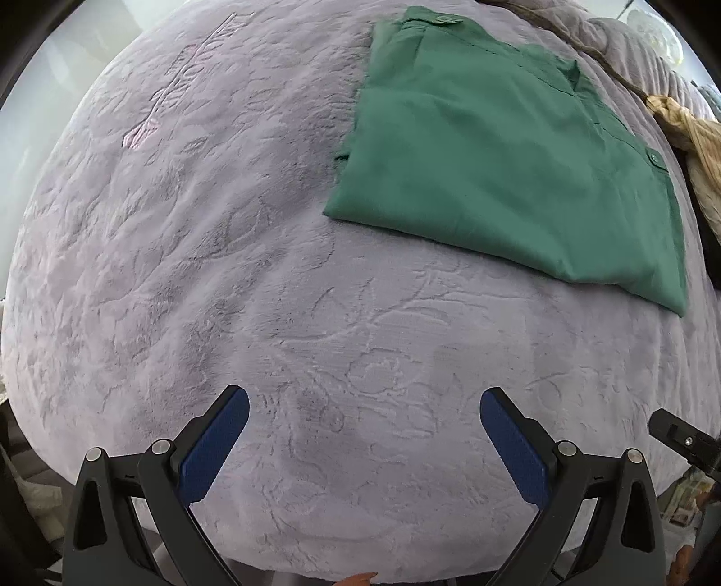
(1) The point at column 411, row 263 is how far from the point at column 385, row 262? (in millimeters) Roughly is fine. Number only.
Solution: 22
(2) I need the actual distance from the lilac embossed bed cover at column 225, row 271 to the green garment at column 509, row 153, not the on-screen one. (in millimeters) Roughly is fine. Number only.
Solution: 300
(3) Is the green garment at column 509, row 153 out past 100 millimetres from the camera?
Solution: yes
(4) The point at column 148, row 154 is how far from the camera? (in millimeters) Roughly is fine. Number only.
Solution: 232
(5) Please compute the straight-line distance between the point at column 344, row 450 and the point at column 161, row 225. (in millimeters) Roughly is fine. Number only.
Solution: 279
